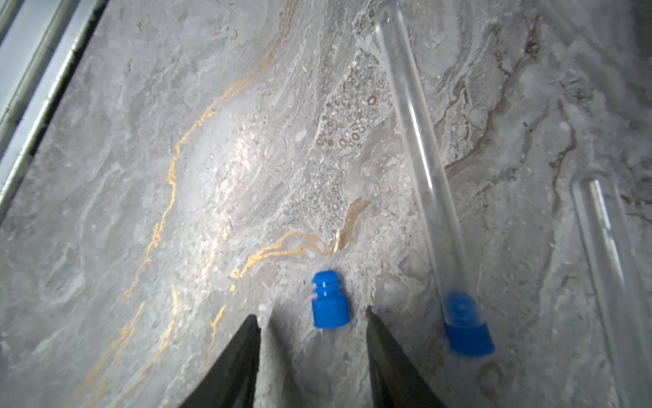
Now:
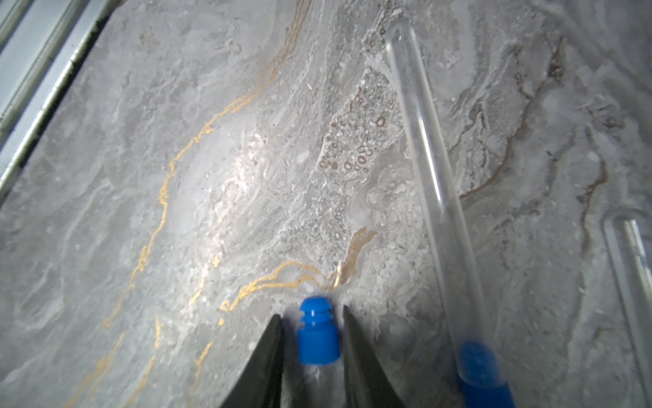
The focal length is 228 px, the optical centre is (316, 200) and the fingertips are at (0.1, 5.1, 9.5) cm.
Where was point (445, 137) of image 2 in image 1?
[431, 113]
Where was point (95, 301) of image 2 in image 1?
[114, 275]
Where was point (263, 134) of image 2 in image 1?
[263, 115]
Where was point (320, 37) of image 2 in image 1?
[313, 21]
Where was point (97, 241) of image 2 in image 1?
[112, 221]
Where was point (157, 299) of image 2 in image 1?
[172, 270]
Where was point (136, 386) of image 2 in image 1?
[158, 347]
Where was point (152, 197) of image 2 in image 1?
[161, 178]
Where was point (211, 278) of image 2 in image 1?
[221, 250]
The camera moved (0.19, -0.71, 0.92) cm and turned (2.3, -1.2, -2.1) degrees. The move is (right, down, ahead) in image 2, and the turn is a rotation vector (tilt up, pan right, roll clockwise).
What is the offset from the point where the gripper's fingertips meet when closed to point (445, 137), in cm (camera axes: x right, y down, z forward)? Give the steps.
Match in image 1: (431, 113)
Lens distortion: small, but non-square pixels can throw off triangulation
Estimated depth ≈ 10.8 cm
Right of the camera ≈ 6.1 cm
Down from the camera ≈ -2.7 cm
Offset = (right, down, depth) - fingertips = (6.1, -2.7, 10.8) - (0.1, 5.1, 9.5) = (6.0, -7.8, 1.3) cm
Between the fingers? no
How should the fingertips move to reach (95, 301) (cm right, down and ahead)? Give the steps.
Match in image 1: (114, 275)
Lens distortion: small
Without the rotation = (114, 275) rotated by (-2.3, 1.2, 2.1) degrees = (117, 276)
Disparity in y = 276 - 301 = -25 px
Pixels from centre = 276 - 200 = 76 px
Depth = (focal length * move down - pixels from centre * move ahead) / disparity = (228 * (-0.71) - 76 * 0.92) / (-25) = (-161.88 - 69.92) / (-25) = -231.8 / (-25) = 9.3 cm
Right of the camera ≈ -9.0 cm
Down from the camera ≈ 3.8 cm
Offset = (right, down, depth) - fingertips = (-9.0, 3.8, 9.3) - (0.1, 5.1, 9.5) = (-9.1, -1.3, -0.2) cm
Between the fingers? no
